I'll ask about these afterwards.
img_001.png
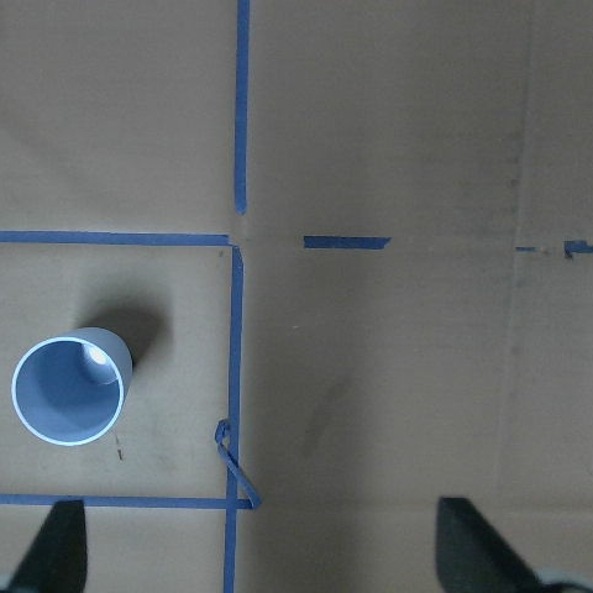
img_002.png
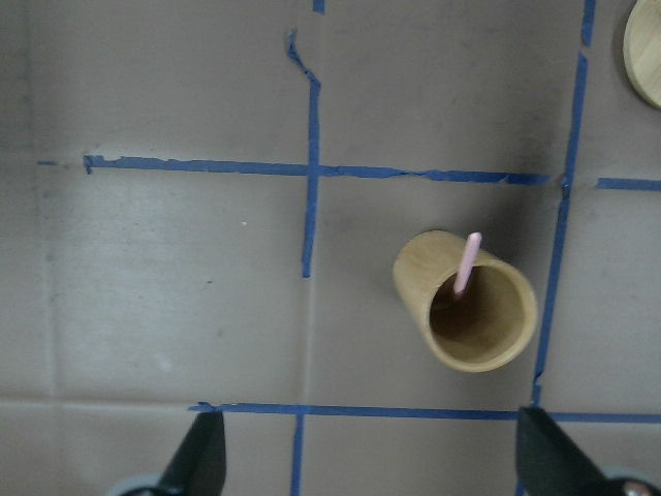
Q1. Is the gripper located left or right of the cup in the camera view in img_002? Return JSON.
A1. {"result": "left"}

